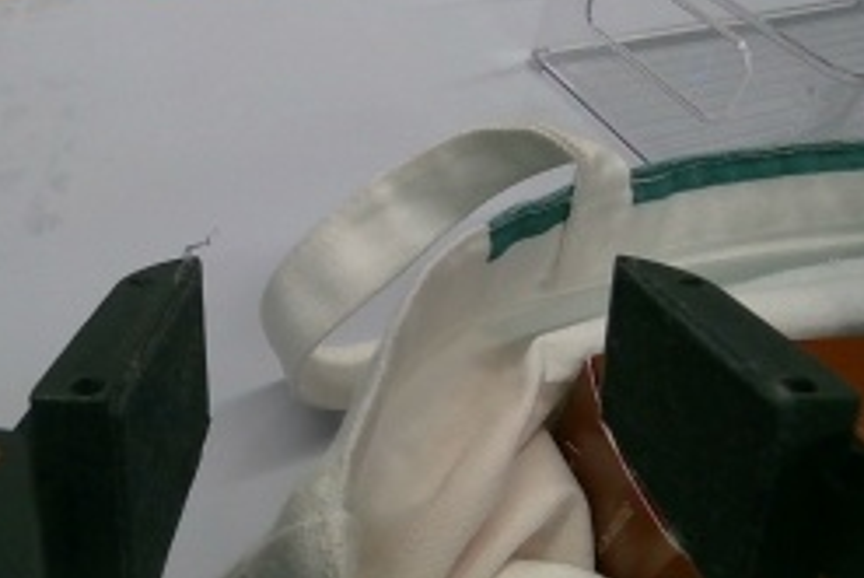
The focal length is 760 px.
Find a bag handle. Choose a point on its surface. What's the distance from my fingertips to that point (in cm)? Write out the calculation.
Where the fingertips would meet: pixel (393, 320), depth ≈ 11.4 cm
Bag handle: pixel (376, 232), depth ≈ 17.6 cm
Forward = object depth - fingertip depth = 17.6 - 11.4 = 6.2 cm
Right of the fingertips ≈ 0.1 cm
Down from the fingertips ≈ -1.6 cm
Total distance = √(forward² + right² + down²) = √(6.2² + 0.1² + (-1.6)²) = 6.4 cm
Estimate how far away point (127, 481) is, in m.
0.071
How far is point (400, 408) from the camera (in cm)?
15.6
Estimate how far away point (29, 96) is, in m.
0.321
